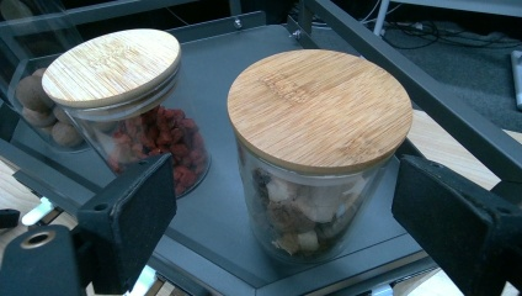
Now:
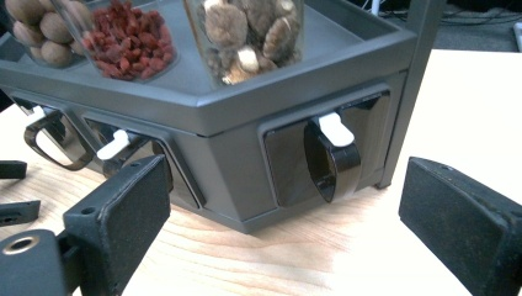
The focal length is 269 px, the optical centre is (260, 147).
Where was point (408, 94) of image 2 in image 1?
hidden
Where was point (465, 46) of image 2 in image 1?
[464, 68]
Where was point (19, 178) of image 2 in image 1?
[9, 227]
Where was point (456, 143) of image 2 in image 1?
hidden
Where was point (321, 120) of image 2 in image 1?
[373, 291]
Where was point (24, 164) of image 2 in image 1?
[17, 213]
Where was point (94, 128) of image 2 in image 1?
hidden
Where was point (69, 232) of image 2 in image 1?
on the gripper
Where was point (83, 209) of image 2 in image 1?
on the gripper
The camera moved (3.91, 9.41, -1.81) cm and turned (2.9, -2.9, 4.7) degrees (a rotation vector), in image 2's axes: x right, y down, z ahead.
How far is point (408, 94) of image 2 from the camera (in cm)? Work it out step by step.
Match in image 1: hidden, so can't triangulate
Depth ≈ 16.9 cm
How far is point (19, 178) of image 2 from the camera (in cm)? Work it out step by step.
Match in image 1: (9, 227)
Lens distortion: small
Without the rotation = (9, 227) rotated by (-2.9, 2.9, -4.7) degrees = (37, 258)
Parallax in y = 258 - 178 = 80 px
Pixels from centre = 258 - 147 = 111 px
Depth = (focal length × move down - pixels from centre × move ahead) / parallax = (269 × 9.41 - 111 × (-1.81)) / 80 = (2531.29 - (-200.91)) / 80 = 2732.2 / 80 = 34.2 cm
